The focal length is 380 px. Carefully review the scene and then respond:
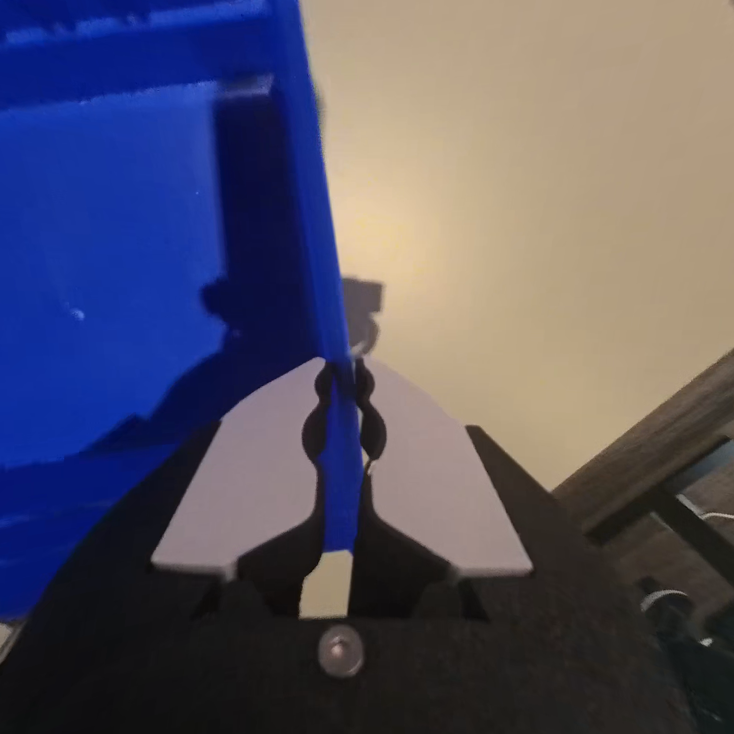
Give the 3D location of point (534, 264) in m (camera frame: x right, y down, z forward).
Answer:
(0.092, -0.056, 0.223)

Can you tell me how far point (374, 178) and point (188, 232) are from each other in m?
0.098

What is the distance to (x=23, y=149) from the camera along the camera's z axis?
0.554ft

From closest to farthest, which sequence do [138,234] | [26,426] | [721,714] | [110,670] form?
1. [110,670]
2. [138,234]
3. [26,426]
4. [721,714]

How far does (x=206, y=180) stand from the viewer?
0.185m

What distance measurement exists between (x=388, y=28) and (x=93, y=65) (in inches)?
4.75

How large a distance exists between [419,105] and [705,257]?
0.184 metres

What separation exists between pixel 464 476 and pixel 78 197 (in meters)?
0.216

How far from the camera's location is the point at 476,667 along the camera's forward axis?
0.046 metres

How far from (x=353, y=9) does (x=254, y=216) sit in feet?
0.307

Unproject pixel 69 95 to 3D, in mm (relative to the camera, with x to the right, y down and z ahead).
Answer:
(-128, -114, 160)

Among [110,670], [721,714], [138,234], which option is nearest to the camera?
[110,670]

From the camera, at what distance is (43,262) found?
0.188 meters

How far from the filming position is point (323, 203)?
0.112 metres

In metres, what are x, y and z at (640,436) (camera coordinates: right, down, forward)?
(0.863, 0.231, 1.254)

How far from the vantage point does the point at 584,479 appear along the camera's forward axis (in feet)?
4.283

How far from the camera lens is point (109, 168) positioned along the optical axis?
0.177m

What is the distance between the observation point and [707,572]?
1.572 meters

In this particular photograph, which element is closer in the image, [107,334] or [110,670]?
[110,670]

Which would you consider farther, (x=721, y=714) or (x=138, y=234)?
(x=721, y=714)

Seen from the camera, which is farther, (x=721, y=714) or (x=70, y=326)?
(x=721, y=714)

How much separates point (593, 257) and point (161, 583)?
0.821ft

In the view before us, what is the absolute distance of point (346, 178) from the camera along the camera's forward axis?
0.637 ft
